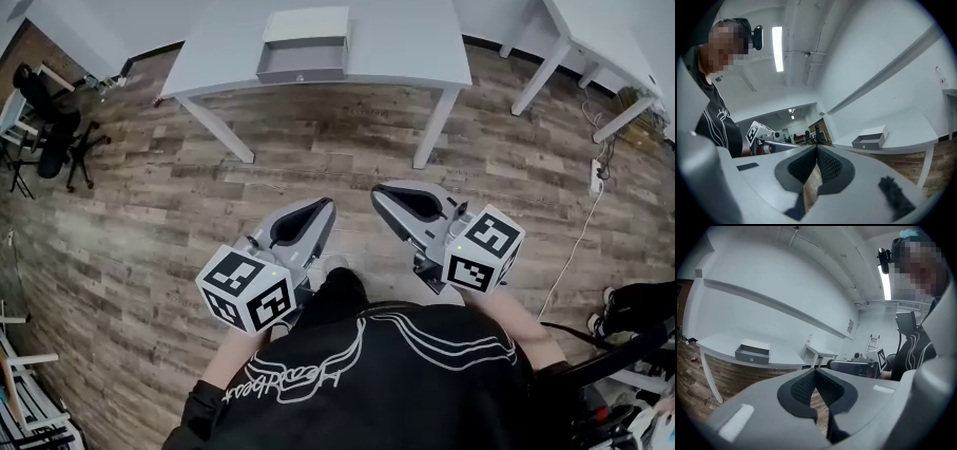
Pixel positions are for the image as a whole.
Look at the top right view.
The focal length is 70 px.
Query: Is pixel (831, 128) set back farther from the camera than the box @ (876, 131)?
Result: yes
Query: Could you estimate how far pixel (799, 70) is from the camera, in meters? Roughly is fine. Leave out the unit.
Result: 2.28
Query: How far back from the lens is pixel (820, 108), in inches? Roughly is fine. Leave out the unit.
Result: 109
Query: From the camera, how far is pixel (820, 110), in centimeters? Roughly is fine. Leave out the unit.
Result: 275
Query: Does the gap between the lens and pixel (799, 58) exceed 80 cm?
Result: yes
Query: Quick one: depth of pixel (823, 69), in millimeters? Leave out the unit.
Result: 2082
